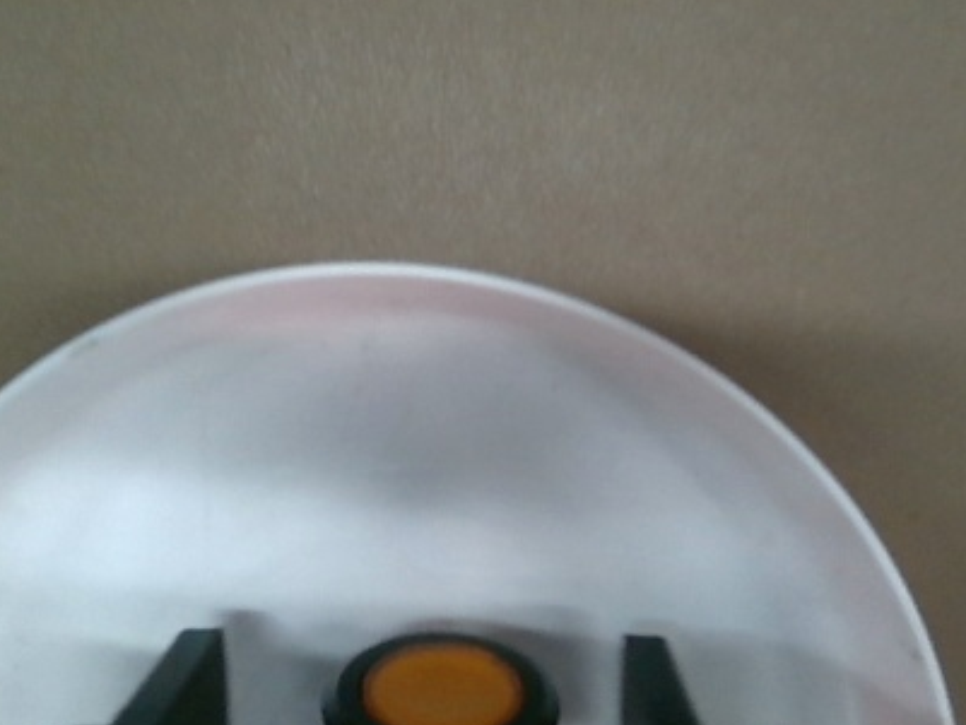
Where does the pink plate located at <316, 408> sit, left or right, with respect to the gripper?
Left
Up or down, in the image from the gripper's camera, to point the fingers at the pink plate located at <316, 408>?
Up
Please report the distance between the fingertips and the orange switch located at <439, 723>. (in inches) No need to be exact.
1 inch
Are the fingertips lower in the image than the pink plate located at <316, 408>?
Yes
